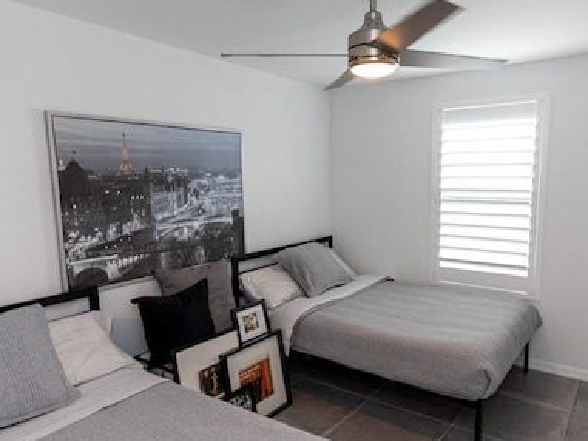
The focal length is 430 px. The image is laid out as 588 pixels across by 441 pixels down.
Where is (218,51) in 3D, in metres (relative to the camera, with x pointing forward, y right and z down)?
(2.99, -0.49, -1.13)

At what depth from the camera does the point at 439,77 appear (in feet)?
11.6

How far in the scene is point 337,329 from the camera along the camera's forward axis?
2799mm

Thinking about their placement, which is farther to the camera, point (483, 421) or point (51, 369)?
point (483, 421)

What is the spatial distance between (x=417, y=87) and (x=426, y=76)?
0.42 ft

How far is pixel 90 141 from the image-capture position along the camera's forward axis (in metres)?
2.50

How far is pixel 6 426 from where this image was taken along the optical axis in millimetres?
1754

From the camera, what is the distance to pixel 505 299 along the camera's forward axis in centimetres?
315

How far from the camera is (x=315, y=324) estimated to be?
290 centimetres

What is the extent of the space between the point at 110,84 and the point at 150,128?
32cm

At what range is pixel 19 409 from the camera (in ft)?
5.80

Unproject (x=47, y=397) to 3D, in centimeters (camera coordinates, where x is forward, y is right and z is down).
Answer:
(184, -100, 73)

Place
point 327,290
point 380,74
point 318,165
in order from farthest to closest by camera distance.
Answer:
point 318,165 → point 327,290 → point 380,74

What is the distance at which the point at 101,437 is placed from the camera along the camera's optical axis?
5.51 feet

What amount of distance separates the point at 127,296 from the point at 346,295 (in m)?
1.60

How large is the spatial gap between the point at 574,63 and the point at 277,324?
282 cm

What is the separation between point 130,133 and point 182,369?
4.63ft

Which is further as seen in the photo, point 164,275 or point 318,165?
point 318,165

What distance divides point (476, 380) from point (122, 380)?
1.81m

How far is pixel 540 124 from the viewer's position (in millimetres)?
3077

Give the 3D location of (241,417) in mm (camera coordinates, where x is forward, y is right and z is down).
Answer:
(1787, -211, 821)

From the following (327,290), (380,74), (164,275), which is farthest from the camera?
(327,290)

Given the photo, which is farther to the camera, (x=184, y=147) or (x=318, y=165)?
(x=318, y=165)
